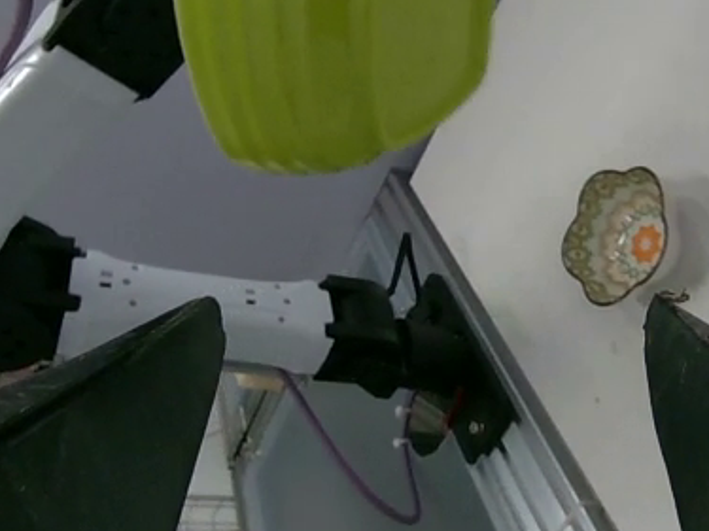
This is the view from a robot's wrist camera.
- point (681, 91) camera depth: 0.509m
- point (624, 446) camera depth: 0.501m
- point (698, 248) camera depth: 0.472m
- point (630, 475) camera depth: 0.491m
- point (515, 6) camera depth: 0.740m
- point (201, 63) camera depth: 0.201m
